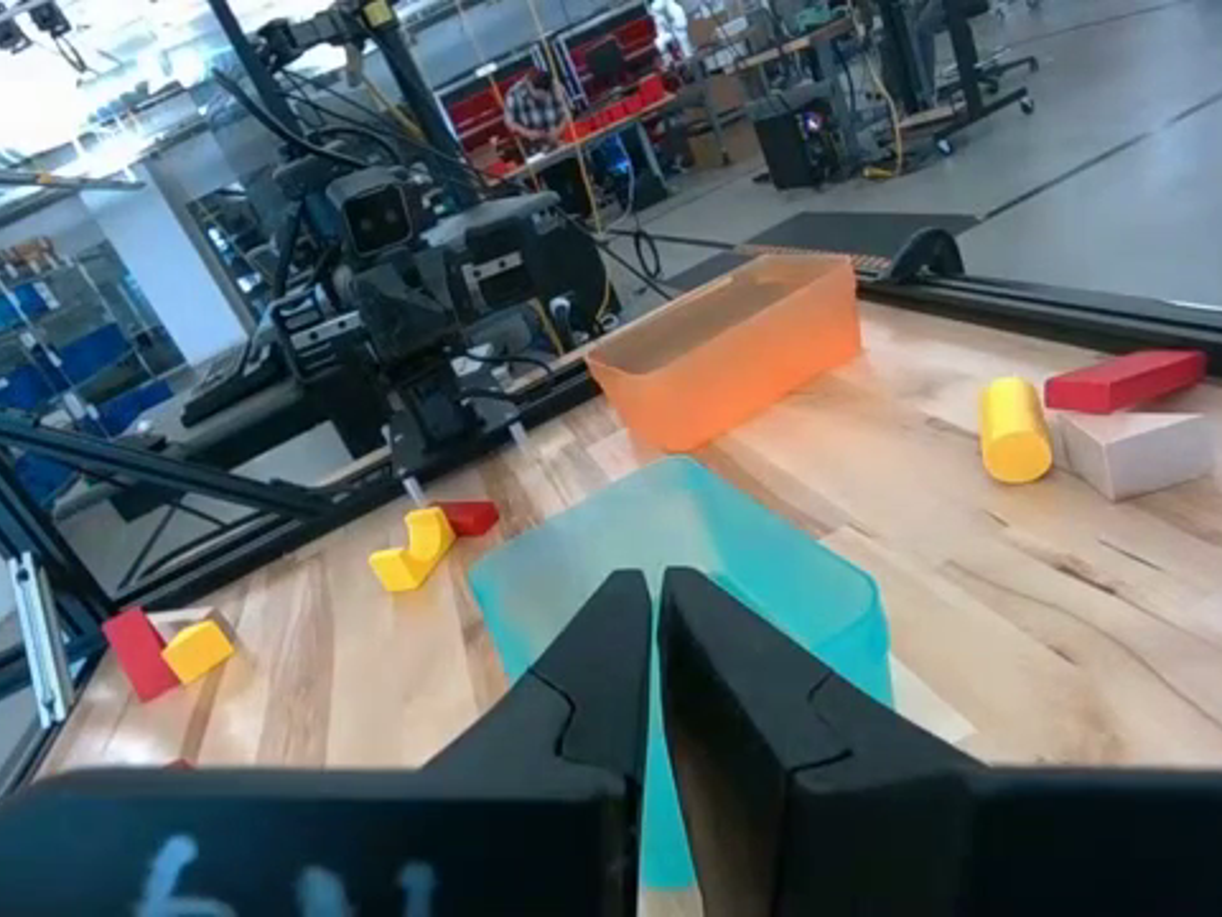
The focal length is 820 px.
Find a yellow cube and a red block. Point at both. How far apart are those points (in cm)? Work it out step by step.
Yellow cube: pixel (199, 648), depth ≈ 59.8 cm
Red block: pixel (133, 635), depth ≈ 59.7 cm
Difference in the image plane ≈ 5.0 cm
Depth difference = 59.8 − 59.7 = 0.1 cm
Total distance = √(difference in the image plane² + depth difference²) = √(5.0² + 0.1²) = 5.0 cm
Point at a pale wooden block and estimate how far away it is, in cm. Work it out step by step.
Pixel: (1134, 449)
Edge pixels: (1135, 413), (1135, 495)
Size in pixels = 495 − 413 = 82 px
True size ≈ 3.6 cm
Depth = focal length × true size ÷ size in pixels = 820 × 3.6 ÷ 82 = 36.0 cm
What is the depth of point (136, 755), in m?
0.529
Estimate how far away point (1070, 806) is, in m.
0.034
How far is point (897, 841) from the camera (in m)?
0.041
